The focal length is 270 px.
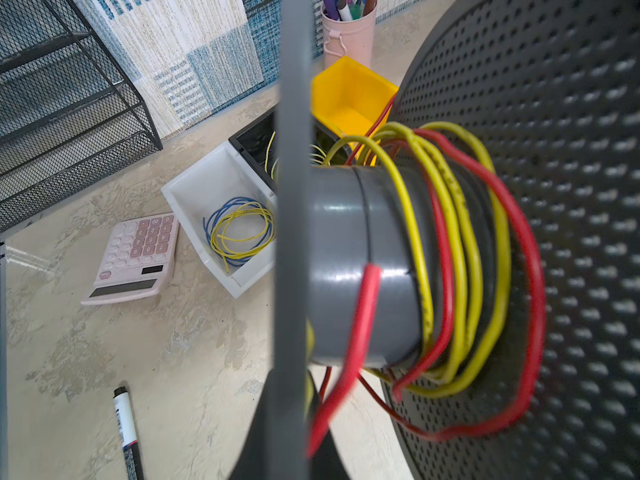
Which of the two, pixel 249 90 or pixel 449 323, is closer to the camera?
pixel 449 323

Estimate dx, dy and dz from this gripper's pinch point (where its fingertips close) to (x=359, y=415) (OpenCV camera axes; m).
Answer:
(0.054, 0.141, 0.227)

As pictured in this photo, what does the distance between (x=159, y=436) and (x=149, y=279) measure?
18.7cm

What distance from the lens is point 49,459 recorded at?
12.45 inches

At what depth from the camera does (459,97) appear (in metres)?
0.10

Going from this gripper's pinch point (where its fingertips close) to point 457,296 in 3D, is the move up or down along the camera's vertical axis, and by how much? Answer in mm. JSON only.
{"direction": "up", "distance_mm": 33}

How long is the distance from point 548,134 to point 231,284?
335 mm

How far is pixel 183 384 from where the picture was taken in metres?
0.34

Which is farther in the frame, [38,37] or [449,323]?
[38,37]

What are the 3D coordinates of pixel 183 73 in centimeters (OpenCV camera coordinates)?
(-25.7, -29.4, 47.3)

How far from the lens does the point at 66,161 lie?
0.44 meters

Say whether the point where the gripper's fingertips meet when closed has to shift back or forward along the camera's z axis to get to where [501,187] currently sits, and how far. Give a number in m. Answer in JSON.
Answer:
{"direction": "back", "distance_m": 0.019}

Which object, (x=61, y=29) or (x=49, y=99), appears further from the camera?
(x=49, y=99)

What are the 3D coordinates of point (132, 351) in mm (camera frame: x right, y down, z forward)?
(-268, 149, 361)

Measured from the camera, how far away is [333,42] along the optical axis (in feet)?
1.50

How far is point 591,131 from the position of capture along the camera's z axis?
60mm

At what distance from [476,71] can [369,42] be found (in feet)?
1.55

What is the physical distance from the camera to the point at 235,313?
37.4cm

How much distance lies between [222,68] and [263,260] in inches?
15.40

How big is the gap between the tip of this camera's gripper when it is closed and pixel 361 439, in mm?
276

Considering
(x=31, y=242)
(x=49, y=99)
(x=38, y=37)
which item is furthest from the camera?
(x=31, y=242)

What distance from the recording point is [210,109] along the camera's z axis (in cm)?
54.8

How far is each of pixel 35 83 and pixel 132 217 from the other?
22.6 cm

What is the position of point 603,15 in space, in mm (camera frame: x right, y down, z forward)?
(55, -41, 58)

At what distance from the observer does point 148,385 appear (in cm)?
34.3

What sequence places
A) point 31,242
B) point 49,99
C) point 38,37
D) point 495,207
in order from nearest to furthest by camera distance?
point 495,207, point 38,37, point 49,99, point 31,242

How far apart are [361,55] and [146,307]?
0.53 m
